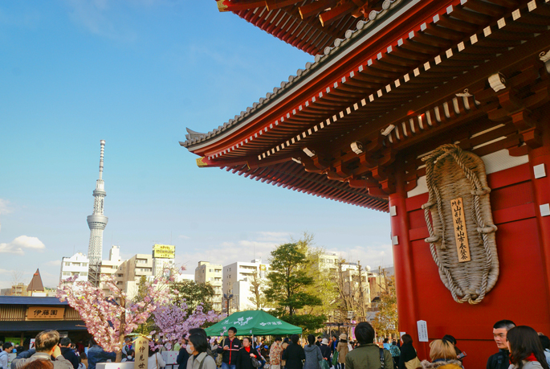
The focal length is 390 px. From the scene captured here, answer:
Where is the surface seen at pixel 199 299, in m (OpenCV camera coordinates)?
(-6.64, 10.10, 34.72)

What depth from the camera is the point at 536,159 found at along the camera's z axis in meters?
5.73

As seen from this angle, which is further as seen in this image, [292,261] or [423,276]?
[292,261]

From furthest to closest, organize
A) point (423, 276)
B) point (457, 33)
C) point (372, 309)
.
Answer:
point (372, 309) → point (423, 276) → point (457, 33)

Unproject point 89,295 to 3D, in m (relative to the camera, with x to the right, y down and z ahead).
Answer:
(-4.57, 2.73, 9.73)

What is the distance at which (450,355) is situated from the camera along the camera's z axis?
3.45 m

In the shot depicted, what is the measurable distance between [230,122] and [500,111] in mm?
4704

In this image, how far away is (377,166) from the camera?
751 centimetres

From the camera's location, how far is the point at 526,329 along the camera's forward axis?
2.77 metres

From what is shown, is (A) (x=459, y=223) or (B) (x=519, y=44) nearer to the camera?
(B) (x=519, y=44)

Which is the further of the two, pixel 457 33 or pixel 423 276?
pixel 423 276

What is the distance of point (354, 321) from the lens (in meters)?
32.2

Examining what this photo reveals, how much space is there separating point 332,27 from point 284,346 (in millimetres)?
8567

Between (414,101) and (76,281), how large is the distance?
392 inches

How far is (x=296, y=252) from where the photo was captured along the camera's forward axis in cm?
2512

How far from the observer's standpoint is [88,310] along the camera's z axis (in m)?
9.55

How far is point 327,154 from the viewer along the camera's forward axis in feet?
26.5

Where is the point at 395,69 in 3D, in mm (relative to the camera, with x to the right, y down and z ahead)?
(1662, -1584, 5445)

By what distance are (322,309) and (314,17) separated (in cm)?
2269

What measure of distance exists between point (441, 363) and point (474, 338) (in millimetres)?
3774

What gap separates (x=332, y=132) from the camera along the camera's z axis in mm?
7410

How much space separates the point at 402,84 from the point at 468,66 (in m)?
0.89

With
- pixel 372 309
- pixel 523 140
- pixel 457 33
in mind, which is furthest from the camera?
pixel 372 309
